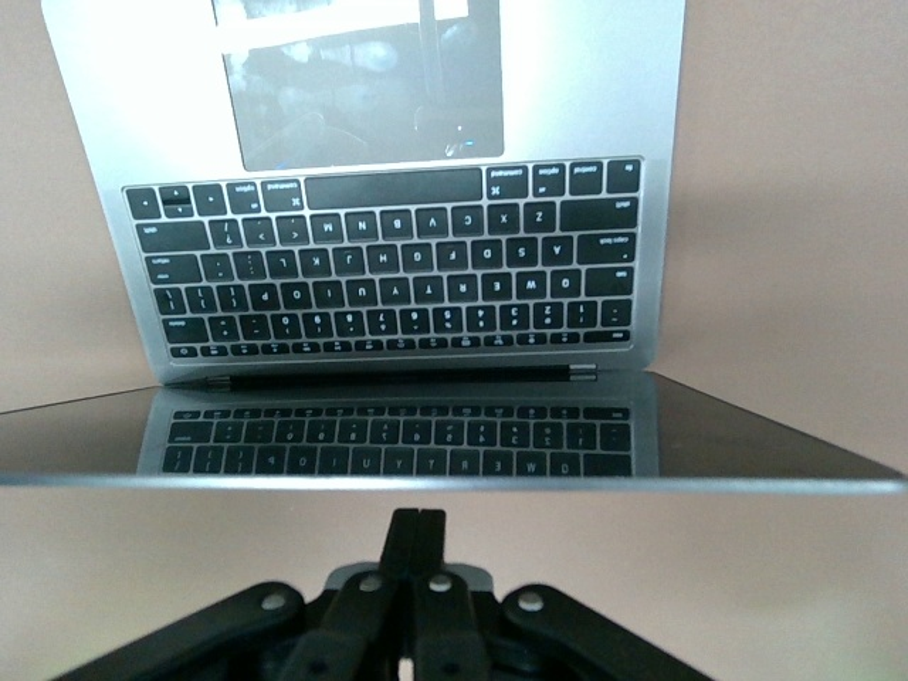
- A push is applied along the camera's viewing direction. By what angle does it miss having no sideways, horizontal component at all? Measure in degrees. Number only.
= 22
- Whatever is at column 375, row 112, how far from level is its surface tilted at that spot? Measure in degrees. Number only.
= 1
